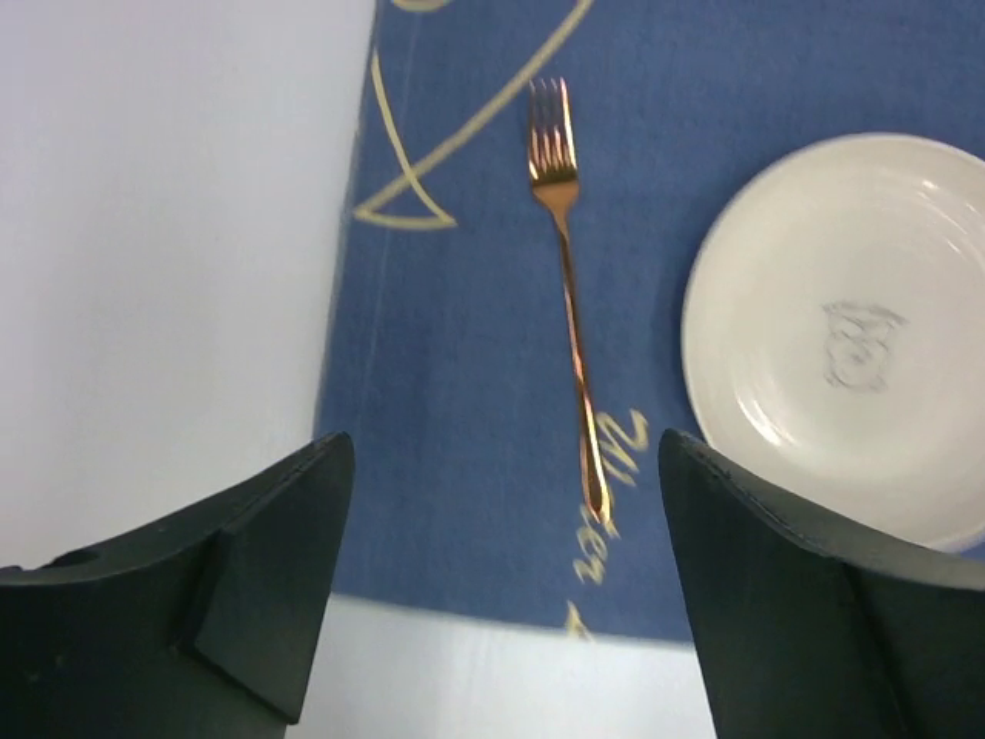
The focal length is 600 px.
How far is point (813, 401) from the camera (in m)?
0.30
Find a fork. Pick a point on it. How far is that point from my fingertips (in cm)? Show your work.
Where the fingertips would meet: at (504, 448), depth: about 14.9 cm
Fork: at (551, 162), depth: about 30.0 cm
Forward = object depth - fingertip depth = 30.0 - 14.9 = 15.1 cm
Right of the fingertips: about 2.5 cm
Down from the fingertips: about -12.3 cm
Straight-line distance = sqrt(forward^2 + right^2 + down^2) = sqrt(15.1^2 + 2.5^2 + (-12.3)^2) = 19.6 cm
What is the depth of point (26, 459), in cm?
29.2
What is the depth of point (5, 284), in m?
0.29
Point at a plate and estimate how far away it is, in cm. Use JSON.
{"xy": [833, 334], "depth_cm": 30.0}
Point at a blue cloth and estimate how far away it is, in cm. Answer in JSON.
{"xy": [450, 384], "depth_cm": 29.6}
